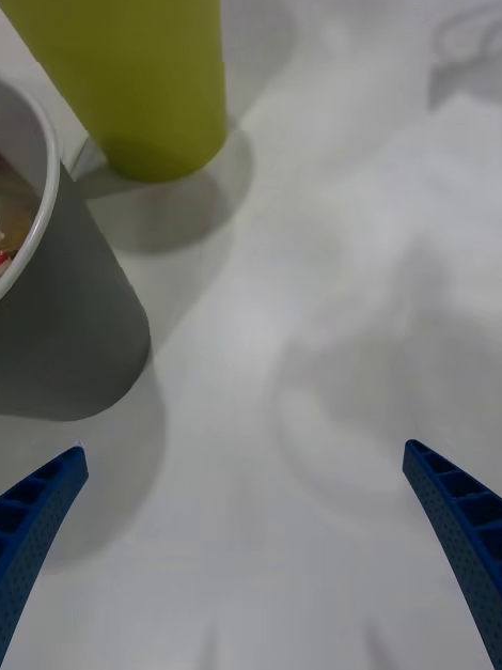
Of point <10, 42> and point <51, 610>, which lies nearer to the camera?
point <51, 610>
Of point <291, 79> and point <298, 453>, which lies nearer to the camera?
point <298, 453>
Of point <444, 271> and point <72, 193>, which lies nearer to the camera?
point <72, 193>
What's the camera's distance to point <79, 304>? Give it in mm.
265
